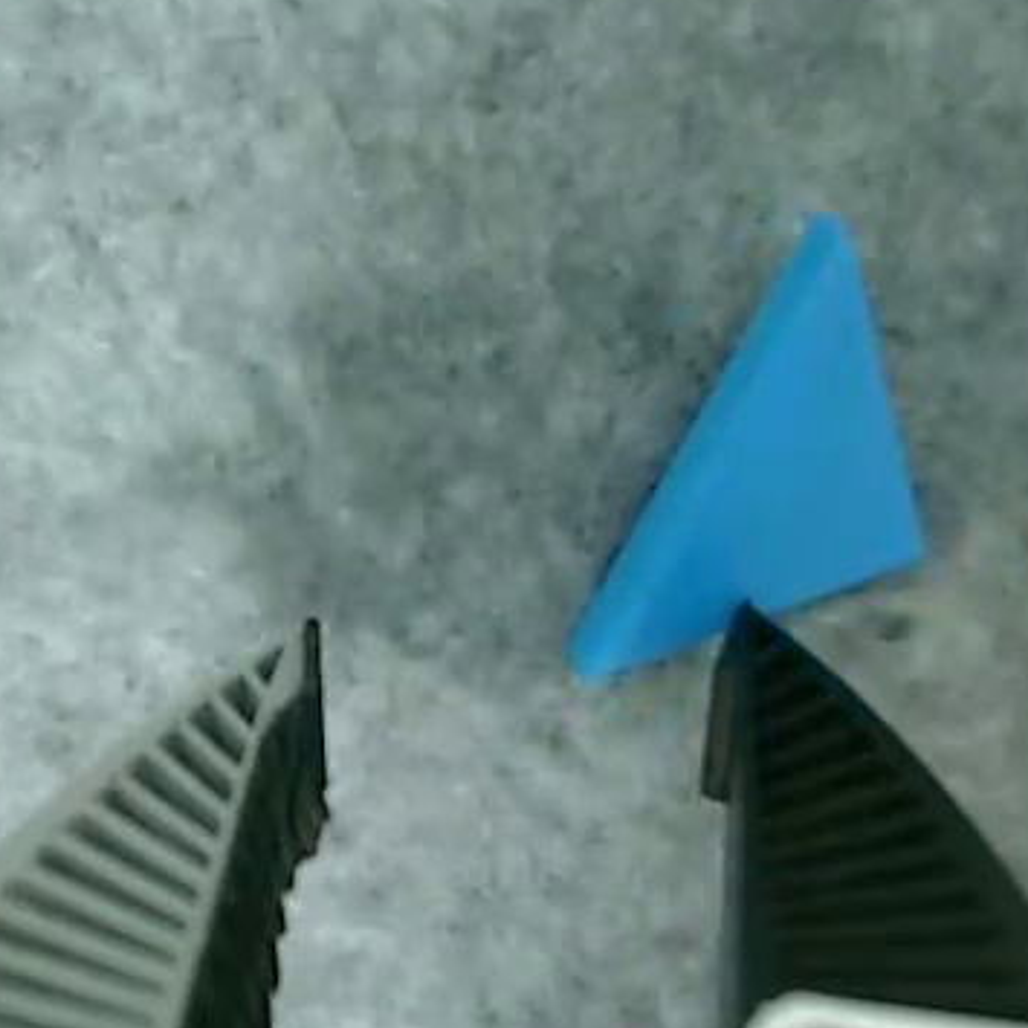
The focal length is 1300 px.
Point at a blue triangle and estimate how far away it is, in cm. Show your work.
Pixel: (780, 505)
Edges: (689, 435), (912, 564)
Apparent size = √((912 - 689)² + (564 - 435)²) = 258 px
Actual size ≈ 2.5 cm
Distance = focal length × actual size / apparent size = 1300 × 2.5 / 258 = 12.6 cm
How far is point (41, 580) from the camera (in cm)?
12.6
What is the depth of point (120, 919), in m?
0.087
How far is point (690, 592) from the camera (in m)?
0.122
